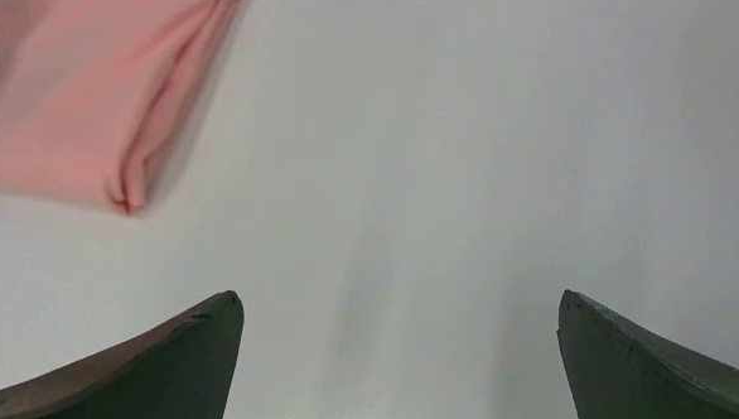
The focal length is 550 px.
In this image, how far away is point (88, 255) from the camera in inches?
14.46

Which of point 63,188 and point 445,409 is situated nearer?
point 445,409

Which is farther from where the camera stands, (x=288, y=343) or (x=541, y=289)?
(x=288, y=343)

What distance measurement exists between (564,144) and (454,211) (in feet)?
0.24

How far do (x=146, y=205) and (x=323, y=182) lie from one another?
0.411 feet

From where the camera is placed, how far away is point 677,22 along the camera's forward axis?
0.32 meters

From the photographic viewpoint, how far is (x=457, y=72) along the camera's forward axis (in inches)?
13.63

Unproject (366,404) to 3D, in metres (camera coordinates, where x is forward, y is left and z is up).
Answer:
(0.270, 0.001, -0.099)

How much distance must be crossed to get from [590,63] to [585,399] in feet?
0.82

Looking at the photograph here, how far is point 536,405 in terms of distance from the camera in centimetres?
24.7

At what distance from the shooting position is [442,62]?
354 mm

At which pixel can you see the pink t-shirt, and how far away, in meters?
(61, 76), 0.403 meters

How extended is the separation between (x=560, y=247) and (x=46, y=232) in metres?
0.34

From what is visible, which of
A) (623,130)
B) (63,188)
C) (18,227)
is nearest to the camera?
(623,130)

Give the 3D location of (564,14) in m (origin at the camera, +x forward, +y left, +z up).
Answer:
(0.342, -0.123, 0.122)

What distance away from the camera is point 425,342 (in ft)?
0.90

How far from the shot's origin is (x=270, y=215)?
339mm

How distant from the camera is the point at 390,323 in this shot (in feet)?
0.94
